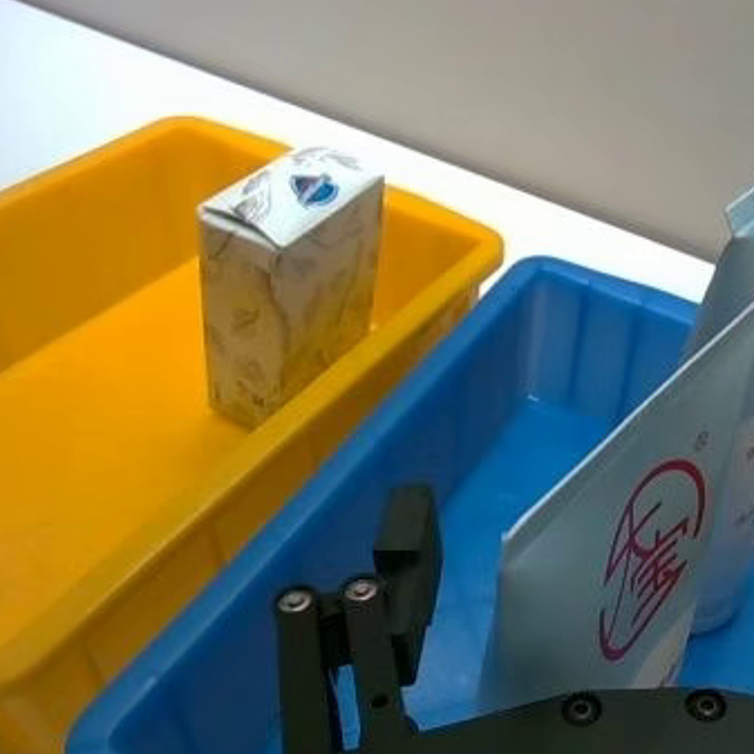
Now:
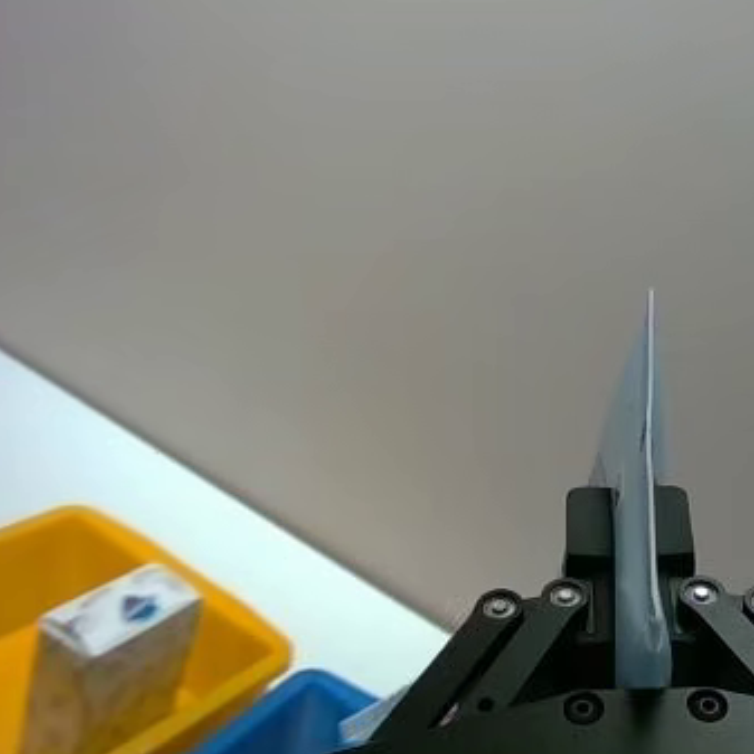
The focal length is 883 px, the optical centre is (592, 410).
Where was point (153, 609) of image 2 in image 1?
[331, 190]
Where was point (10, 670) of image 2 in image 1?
[165, 319]
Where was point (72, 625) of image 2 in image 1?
[241, 212]
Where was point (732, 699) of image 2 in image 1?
on the gripper
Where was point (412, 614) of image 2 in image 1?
[594, 218]
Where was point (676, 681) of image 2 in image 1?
moved
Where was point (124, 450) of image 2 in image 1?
[202, 83]
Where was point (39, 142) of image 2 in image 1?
out of view
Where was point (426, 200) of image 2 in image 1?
out of view
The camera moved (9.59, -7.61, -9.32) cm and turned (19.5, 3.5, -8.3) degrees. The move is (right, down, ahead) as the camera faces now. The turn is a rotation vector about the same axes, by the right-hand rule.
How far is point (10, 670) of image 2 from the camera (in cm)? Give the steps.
Same point in image 1: (165, 319)
Lens distortion: too large to triangulate
Depth ≈ 45.0 cm
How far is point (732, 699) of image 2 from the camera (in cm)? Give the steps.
Same point in image 1: it moves with the camera, so can't triangulate
Depth ≈ 11.7 cm
